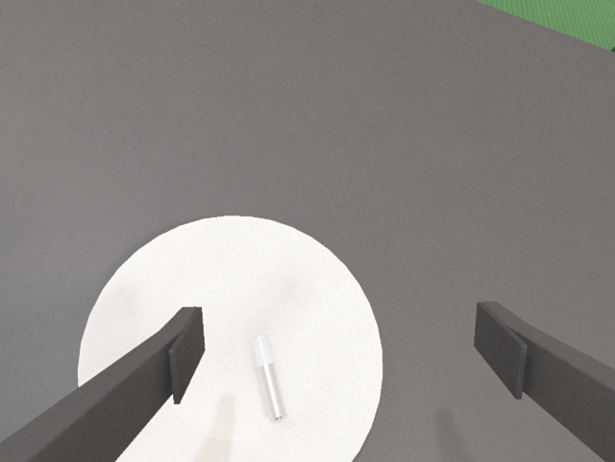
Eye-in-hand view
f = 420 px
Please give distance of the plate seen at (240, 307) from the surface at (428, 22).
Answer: 379 mm
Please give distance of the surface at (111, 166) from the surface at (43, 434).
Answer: 229 mm
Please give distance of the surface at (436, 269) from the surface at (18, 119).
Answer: 306 mm
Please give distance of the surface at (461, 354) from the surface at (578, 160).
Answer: 257 mm
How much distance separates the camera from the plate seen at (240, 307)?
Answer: 254 mm
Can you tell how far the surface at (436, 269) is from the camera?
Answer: 308 mm
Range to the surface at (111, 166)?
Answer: 279 mm
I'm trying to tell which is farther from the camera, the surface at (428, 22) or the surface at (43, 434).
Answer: The surface at (428, 22)
